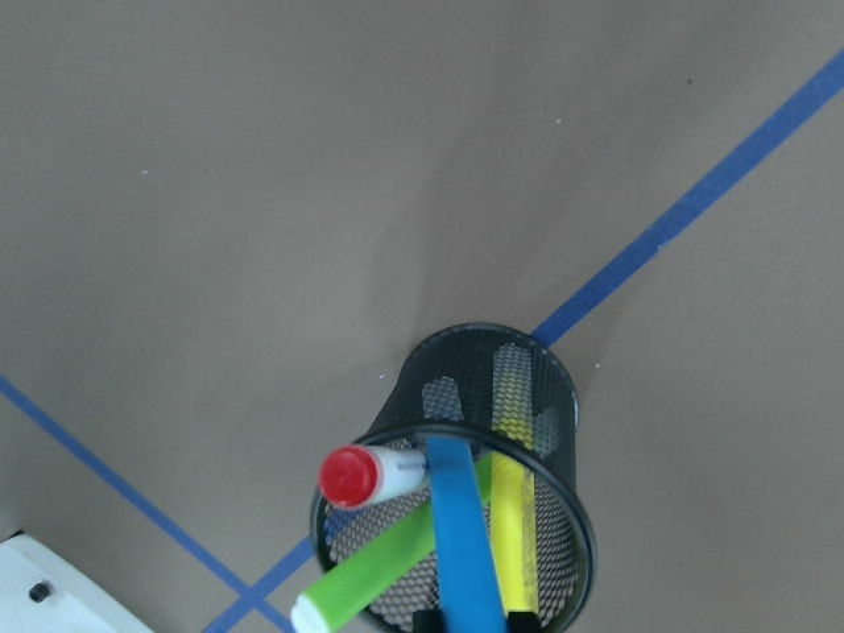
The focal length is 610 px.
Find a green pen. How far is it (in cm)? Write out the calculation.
Location: (377, 559)
Endpoints: (353, 555), (383, 591)
Size in pixels = sqrt((383 - 353)^2 + (591 - 555)^2) = 47 px
Physical size: about 1.2 cm
Distance from the camera = focal length * physical size / size in pixels = 610 * 1.2 / 47 = 15.6 cm
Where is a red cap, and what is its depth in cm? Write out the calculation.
Location: (369, 472)
Endpoints: (346, 506), (352, 445)
Size in pixels = sqrt((352 - 346)^2 + (506 - 445)^2) = 61 px
Physical size: about 1.6 cm
Distance from the camera = focal length * physical size / size in pixels = 610 * 1.6 / 61 = 16.0 cm
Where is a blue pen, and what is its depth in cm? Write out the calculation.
Location: (456, 529)
Endpoints: (436, 540), (486, 531)
Size in pixels = sqrt((486 - 436)^2 + (540 - 531)^2) = 51 px
Physical size: about 1.4 cm
Distance from the camera = focal length * physical size / size in pixels = 610 * 1.4 / 51 = 16.7 cm
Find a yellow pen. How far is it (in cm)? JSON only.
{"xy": [512, 529], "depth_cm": 19.1}
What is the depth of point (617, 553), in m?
0.286
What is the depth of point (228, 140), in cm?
26.3
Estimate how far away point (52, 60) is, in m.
0.270
